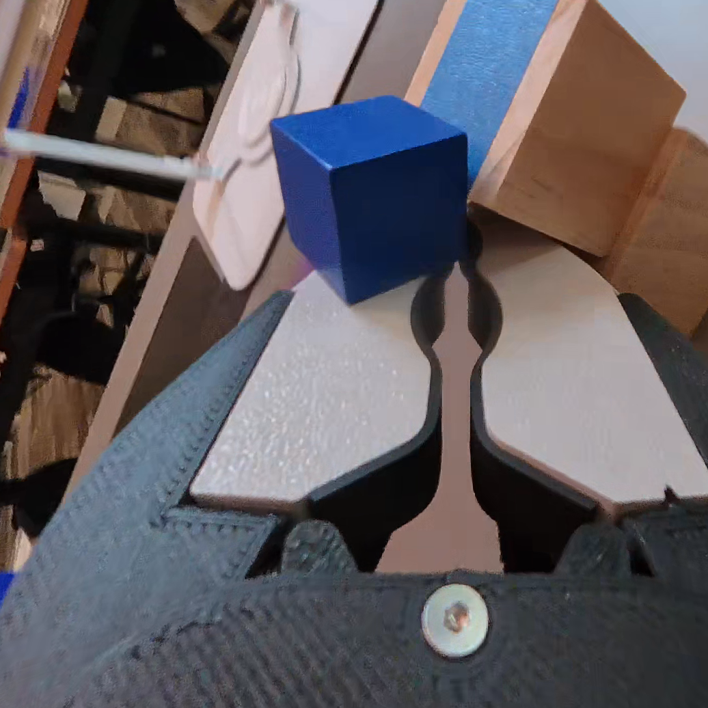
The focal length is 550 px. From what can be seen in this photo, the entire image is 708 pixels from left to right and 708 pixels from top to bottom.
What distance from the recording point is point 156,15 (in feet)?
5.83

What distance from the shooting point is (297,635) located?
5.6 cm

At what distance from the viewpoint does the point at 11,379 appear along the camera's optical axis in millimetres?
1811

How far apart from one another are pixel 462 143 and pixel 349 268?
2.8cm

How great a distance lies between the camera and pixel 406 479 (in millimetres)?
75

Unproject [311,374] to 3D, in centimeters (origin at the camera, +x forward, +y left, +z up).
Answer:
(8.5, 0.5, -0.2)

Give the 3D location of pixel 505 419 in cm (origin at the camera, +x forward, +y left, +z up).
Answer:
(7.4, -2.1, -0.8)

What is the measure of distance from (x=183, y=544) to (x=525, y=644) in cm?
3.7

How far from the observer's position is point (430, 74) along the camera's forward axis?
0.340 feet

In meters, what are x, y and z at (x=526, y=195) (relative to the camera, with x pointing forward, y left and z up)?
(0.091, -0.031, 0.028)

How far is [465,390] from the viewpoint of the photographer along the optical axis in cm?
21.2

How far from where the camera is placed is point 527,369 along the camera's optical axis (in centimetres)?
8.0

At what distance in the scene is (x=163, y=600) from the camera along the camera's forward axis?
6.5 centimetres

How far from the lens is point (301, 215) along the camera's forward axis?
0.10 meters
